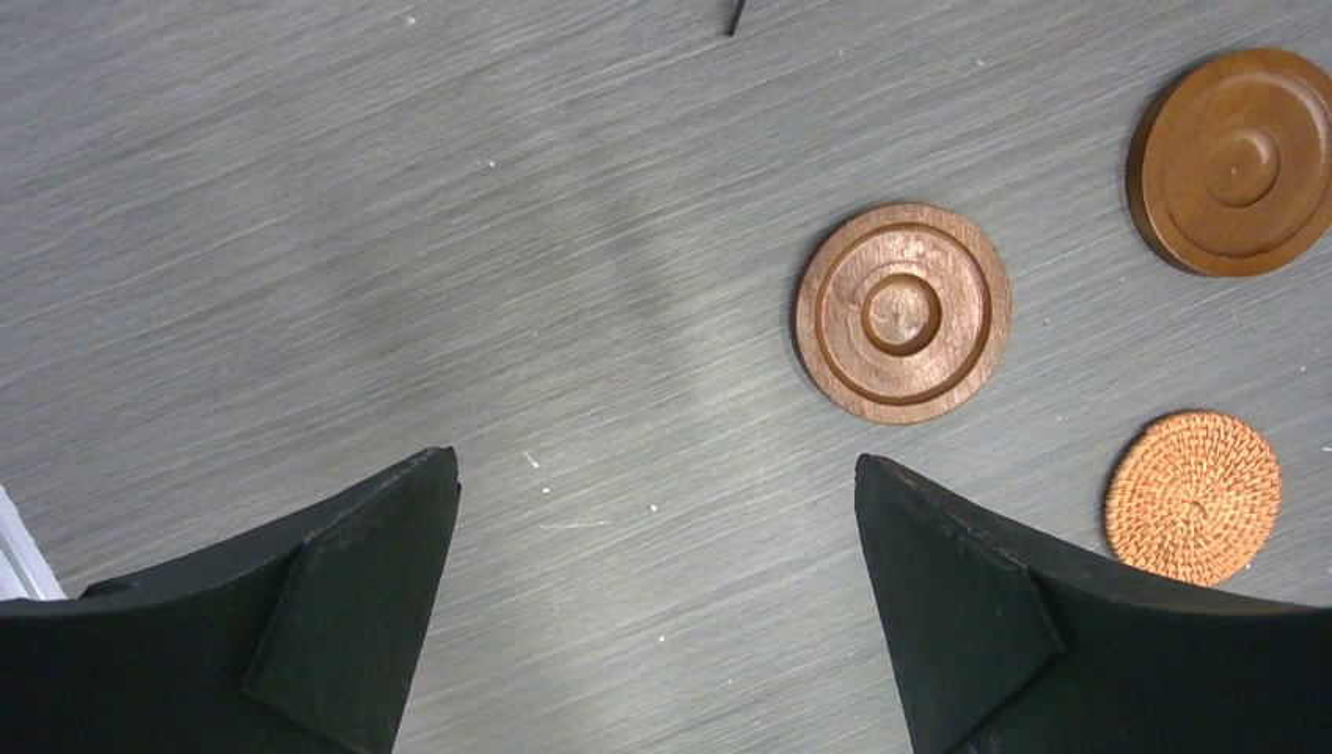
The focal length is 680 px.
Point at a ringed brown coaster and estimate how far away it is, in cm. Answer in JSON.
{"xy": [903, 302], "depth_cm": 33.6}
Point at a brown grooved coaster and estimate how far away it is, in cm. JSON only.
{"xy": [1232, 142], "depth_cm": 33.4}
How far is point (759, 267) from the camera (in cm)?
33.6
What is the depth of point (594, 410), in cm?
34.1
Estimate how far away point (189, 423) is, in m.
0.330
